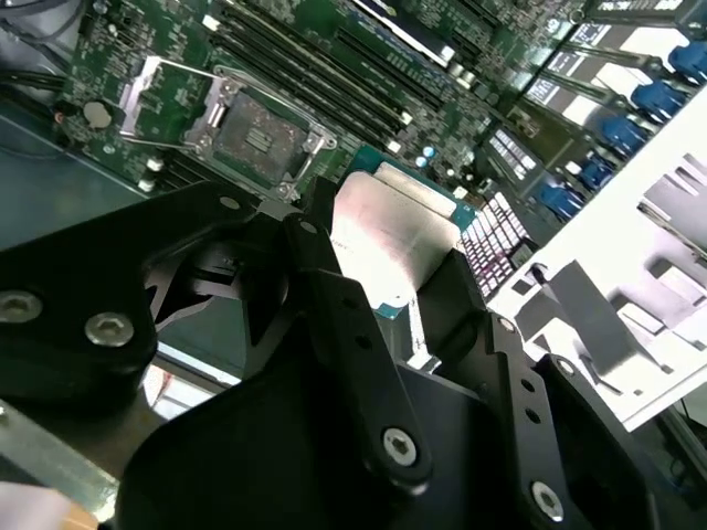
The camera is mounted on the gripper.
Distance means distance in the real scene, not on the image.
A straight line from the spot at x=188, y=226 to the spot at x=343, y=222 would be 6.2 cm long.
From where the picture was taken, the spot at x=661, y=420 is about 114.2 cm away.
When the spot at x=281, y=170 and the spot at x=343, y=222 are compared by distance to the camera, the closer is the spot at x=343, y=222.
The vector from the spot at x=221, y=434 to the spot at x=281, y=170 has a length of 30.7 cm.
